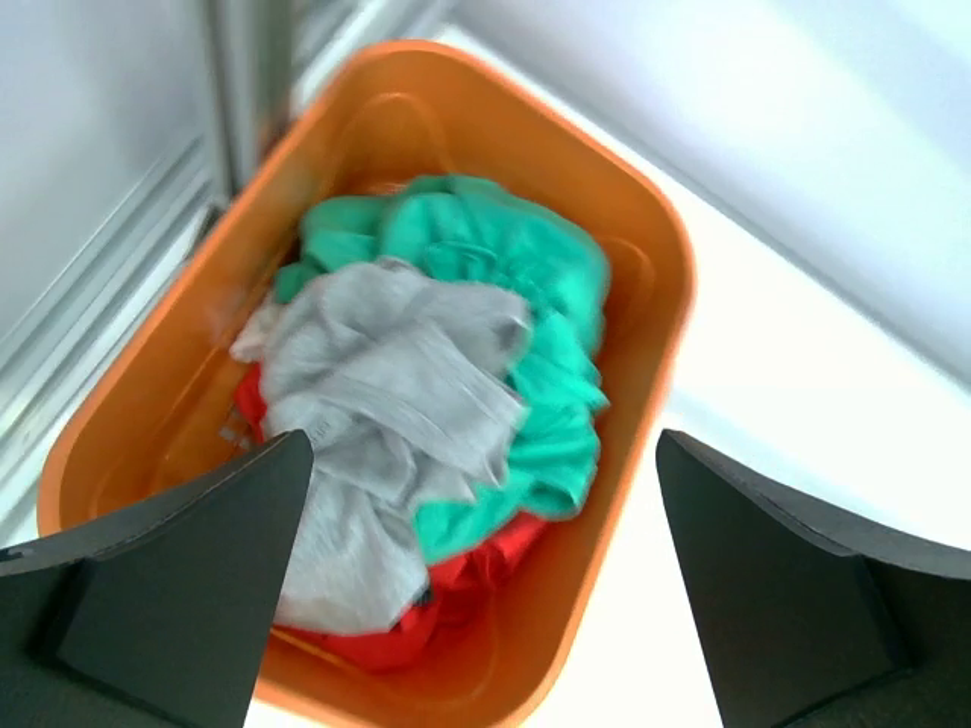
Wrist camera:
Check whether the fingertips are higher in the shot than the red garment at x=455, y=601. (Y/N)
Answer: Y
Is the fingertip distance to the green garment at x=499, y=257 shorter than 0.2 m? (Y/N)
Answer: N
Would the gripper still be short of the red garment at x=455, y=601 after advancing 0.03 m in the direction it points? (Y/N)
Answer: Y
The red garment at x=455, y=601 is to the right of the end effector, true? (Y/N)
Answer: N
